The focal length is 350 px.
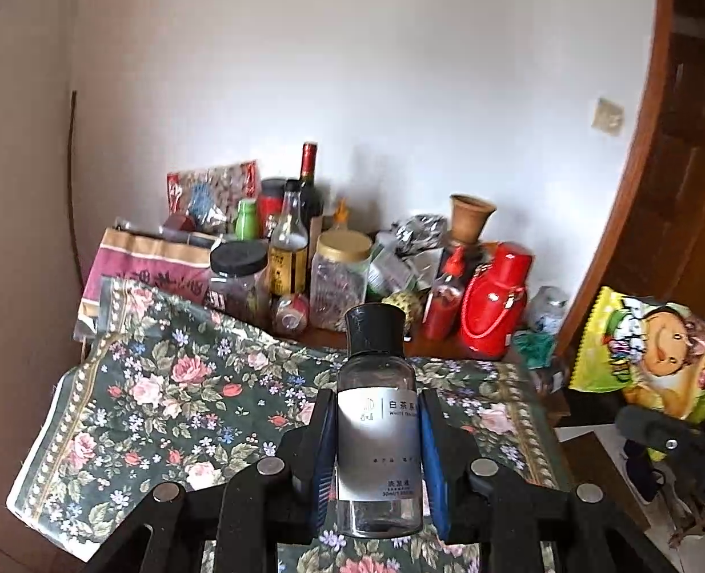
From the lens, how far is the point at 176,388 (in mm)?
443

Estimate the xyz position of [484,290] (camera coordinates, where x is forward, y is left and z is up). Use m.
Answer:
(0.509, -0.201, -0.004)

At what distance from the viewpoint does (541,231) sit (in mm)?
771

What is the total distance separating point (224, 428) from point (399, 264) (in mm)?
435

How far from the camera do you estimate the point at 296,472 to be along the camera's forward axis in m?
0.075

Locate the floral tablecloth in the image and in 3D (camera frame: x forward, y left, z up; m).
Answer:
(179, 402), at (0.424, 0.243, -0.154)

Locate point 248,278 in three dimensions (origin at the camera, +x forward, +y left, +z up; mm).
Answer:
(487, 149, 13)

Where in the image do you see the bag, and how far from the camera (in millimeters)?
[659, 362], 117 millimeters

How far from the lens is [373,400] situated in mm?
101

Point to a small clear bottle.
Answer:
[377, 436]

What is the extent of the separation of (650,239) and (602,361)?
5.324 feet

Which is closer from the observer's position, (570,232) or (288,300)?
(288,300)

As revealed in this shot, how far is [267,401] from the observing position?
450 mm

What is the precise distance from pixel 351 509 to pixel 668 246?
5.623 feet

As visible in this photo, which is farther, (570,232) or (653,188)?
(653,188)

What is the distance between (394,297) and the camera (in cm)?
60.1

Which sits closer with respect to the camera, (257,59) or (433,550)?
(433,550)

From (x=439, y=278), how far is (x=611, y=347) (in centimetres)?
42.7

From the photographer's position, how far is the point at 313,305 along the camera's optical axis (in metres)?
0.558

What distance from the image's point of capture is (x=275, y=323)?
57.0 centimetres
